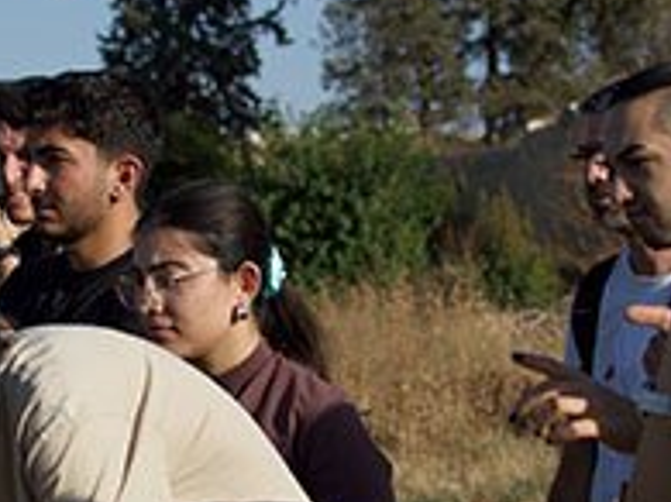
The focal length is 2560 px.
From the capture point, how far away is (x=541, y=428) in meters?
3.53

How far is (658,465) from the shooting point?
11.0 ft

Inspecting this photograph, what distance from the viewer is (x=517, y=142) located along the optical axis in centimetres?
4324

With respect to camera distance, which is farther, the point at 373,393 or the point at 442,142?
the point at 442,142

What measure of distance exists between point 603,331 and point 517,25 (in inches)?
1853

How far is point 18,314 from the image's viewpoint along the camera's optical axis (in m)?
5.82

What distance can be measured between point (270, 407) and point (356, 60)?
47376mm

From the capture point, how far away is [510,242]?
38.0 meters

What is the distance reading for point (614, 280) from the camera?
4999 mm

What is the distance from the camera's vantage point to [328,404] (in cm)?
476

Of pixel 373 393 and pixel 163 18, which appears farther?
pixel 163 18

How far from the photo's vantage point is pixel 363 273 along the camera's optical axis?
35.0 meters

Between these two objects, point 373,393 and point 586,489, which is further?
point 373,393

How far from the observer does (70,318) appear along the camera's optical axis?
18.4ft

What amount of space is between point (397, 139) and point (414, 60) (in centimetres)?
1094

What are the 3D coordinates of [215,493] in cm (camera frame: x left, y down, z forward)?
(17, 35, 364)

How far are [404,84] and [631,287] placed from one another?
46323mm

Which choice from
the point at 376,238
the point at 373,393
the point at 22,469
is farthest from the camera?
the point at 376,238

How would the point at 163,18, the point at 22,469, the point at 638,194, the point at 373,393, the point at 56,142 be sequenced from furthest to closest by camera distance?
1. the point at 163,18
2. the point at 373,393
3. the point at 56,142
4. the point at 638,194
5. the point at 22,469

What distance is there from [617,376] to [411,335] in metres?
16.0

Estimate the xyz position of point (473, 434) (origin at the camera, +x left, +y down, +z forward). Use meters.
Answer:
(-1.00, 1.34, 18.70)

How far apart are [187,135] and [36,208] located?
39.8m

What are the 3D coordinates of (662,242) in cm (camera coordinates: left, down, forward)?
(-59, -1, 470)
